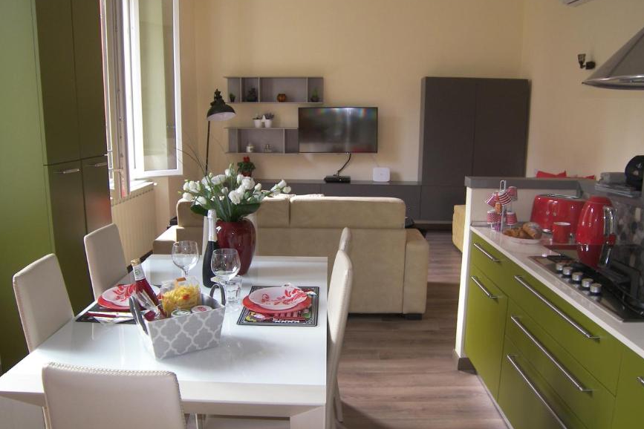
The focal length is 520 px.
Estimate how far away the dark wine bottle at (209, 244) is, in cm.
202.5
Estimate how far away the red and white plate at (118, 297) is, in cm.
186.9
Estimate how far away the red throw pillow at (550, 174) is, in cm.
503.5
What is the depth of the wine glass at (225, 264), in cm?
176.2
